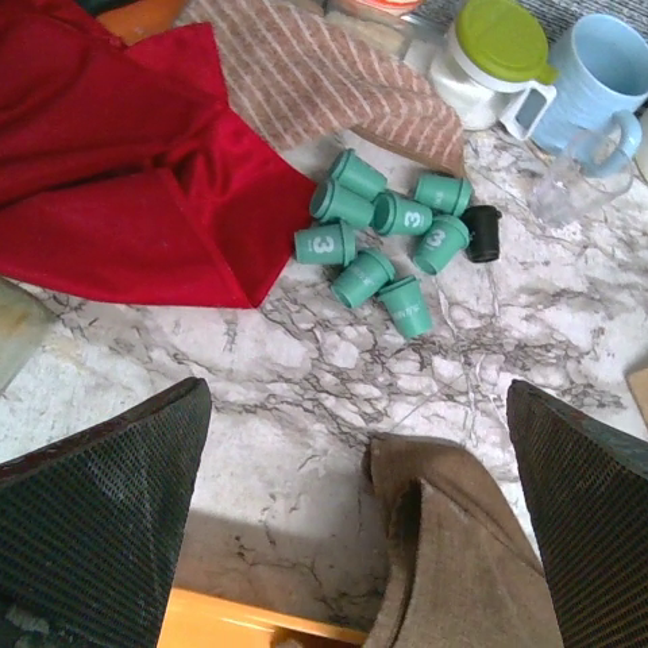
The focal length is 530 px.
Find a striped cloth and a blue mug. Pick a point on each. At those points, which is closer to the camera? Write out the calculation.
Striped cloth: pixel (305, 81), depth ≈ 40.6 cm
Blue mug: pixel (606, 64), depth ≈ 47.8 cm
Depths: 40.6 < 47.8
Closer to the camera: striped cloth
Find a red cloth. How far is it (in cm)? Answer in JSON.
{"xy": [99, 172], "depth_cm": 35.7}
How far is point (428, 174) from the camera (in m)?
0.438
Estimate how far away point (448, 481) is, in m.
0.365
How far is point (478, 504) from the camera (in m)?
0.371
